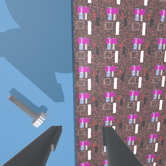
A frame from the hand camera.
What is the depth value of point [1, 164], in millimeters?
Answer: approx. 172 millimeters
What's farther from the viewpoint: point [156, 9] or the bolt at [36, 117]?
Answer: point [156, 9]
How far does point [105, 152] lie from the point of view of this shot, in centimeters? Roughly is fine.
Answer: approx. 119 centimeters
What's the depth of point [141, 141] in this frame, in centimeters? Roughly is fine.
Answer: approx. 121 centimeters
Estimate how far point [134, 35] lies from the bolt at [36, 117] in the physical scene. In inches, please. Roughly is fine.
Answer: approx. 39 inches
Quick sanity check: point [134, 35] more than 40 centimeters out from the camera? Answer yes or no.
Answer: yes
